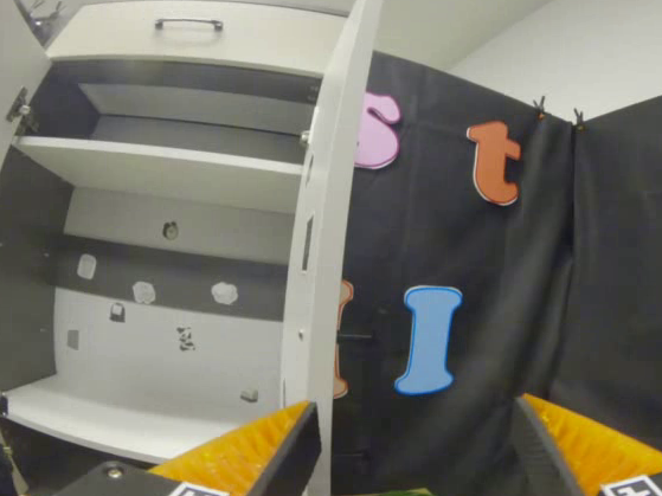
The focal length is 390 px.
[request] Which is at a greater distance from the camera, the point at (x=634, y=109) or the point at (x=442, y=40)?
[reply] The point at (x=442, y=40), it's more distant.
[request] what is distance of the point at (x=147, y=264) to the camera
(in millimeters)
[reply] 716 mm, roughly.
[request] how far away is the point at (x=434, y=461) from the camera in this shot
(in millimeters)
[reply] 846 mm, roughly.
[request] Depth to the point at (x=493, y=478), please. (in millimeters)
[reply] Roughly 865 mm.
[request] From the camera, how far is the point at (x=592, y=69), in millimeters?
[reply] Approximately 1088 mm.
